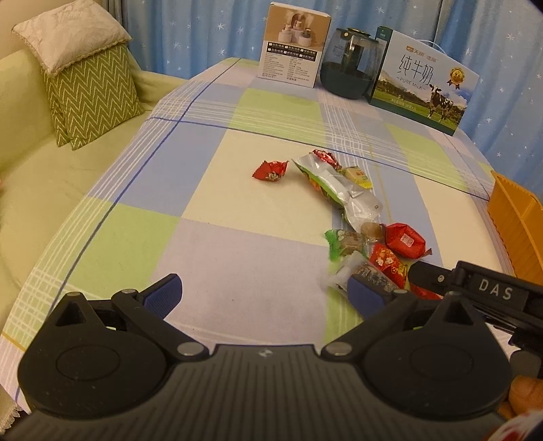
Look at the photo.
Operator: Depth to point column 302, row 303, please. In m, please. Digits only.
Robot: 0.193
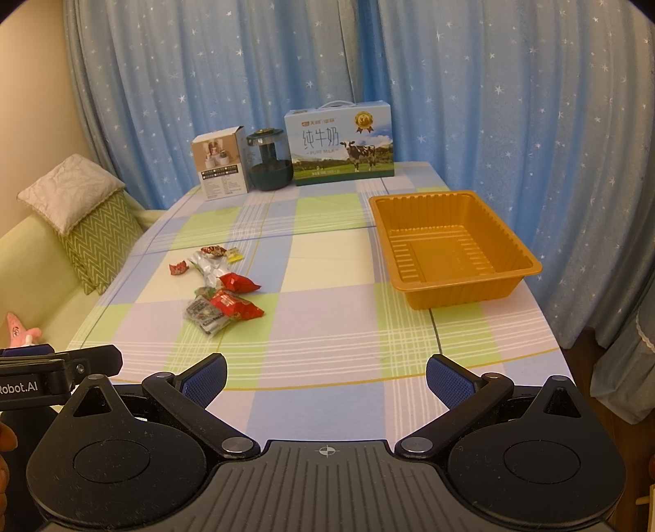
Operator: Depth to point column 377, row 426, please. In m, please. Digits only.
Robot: 0.287
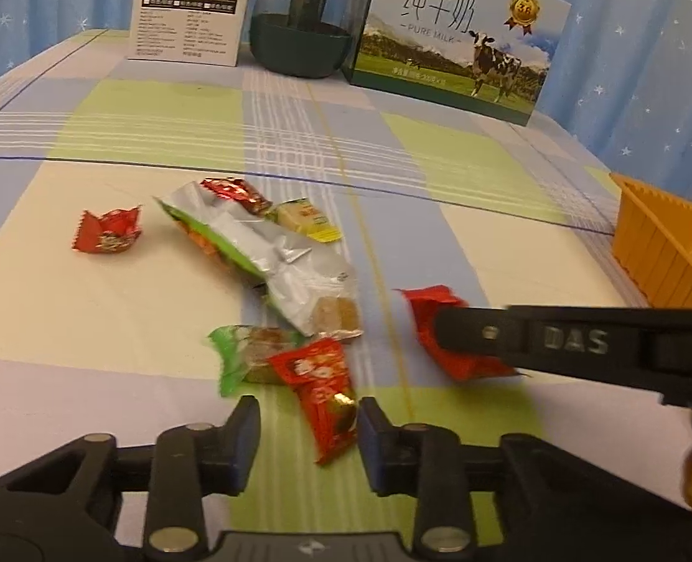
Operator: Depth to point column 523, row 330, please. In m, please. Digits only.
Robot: 0.123
